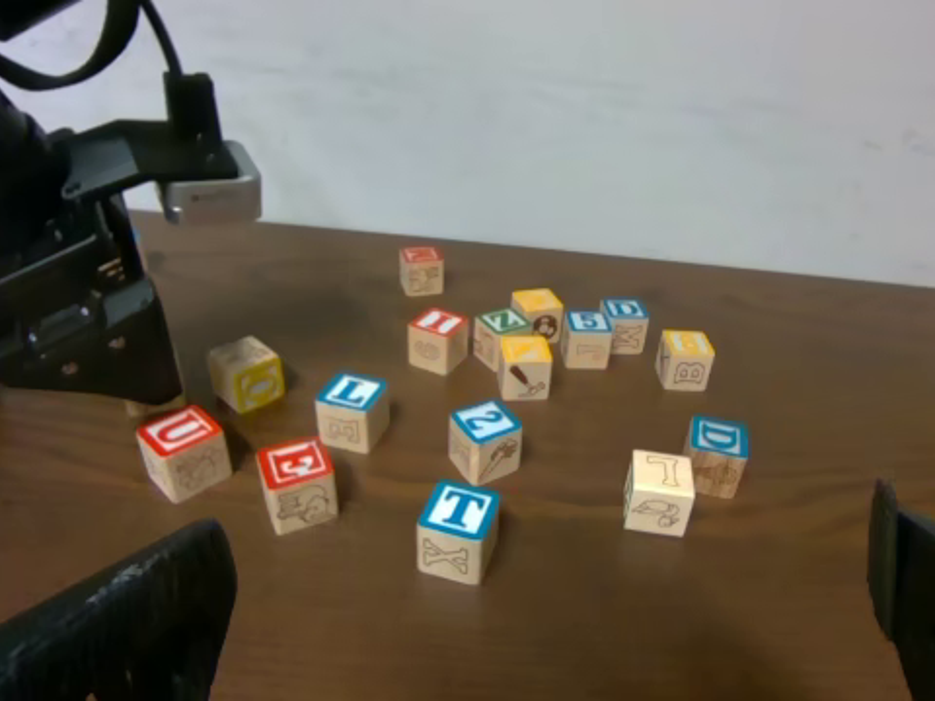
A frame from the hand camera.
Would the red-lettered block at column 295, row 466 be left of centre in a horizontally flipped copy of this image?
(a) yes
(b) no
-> b
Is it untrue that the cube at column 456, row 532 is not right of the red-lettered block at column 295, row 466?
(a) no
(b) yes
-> b
